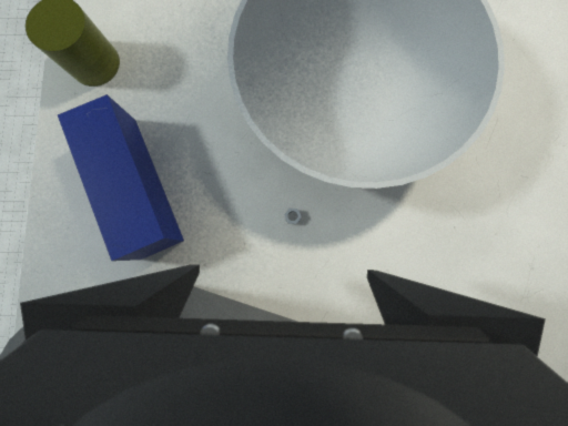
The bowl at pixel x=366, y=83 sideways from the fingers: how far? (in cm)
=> 5.5 cm to the right
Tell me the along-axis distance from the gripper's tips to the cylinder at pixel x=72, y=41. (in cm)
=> 6.3 cm
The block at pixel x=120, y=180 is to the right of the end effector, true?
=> no
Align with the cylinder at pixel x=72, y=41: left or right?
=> left
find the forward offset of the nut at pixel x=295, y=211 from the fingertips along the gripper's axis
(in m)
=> 0.065 m
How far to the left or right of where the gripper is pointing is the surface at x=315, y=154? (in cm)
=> 1.9 cm to the right
